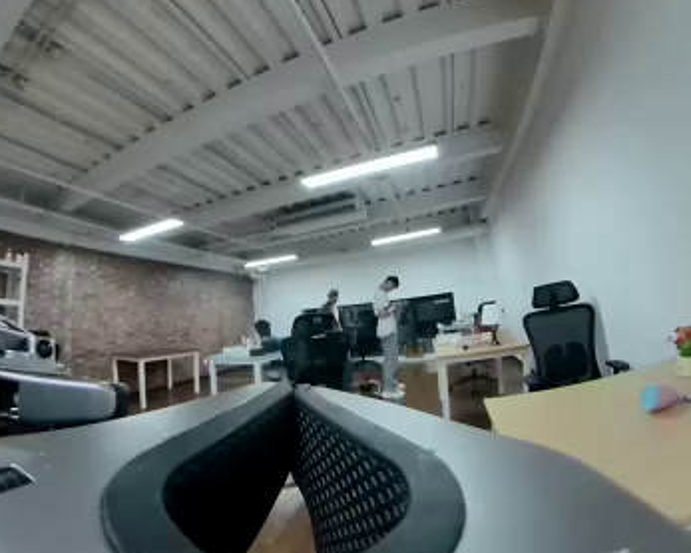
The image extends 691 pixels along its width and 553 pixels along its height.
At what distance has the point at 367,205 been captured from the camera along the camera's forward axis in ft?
23.921

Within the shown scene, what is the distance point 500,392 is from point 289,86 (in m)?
5.785

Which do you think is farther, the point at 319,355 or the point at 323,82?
the point at 319,355

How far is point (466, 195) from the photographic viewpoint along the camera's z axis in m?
6.704

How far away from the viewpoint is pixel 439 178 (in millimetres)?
6282

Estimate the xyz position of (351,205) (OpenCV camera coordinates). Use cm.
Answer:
(15.3, -154.3, 655.3)

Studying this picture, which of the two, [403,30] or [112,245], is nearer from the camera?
[403,30]

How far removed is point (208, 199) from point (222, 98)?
340.9 cm

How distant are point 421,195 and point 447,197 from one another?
59.9 centimetres

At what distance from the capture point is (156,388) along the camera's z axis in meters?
6.445

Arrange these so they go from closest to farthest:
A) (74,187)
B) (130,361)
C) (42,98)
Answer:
(42,98) < (74,187) < (130,361)

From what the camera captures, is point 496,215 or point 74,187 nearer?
point 74,187

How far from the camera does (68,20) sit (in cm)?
134.4

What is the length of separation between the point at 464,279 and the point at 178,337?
7797mm

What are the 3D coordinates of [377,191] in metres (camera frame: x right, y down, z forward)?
(0.725, -1.823, 6.464)

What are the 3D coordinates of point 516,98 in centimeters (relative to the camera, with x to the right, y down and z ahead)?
(220.2, -209.3, 319.8)

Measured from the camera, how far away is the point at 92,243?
505.1 centimetres

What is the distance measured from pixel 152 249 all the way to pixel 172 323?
213.8 centimetres

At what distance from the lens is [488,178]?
5831 mm

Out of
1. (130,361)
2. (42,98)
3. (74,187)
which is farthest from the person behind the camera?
(130,361)

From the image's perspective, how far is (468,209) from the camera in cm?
793.0

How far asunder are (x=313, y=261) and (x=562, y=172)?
668.9 cm

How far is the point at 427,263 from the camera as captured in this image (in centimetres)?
816.9
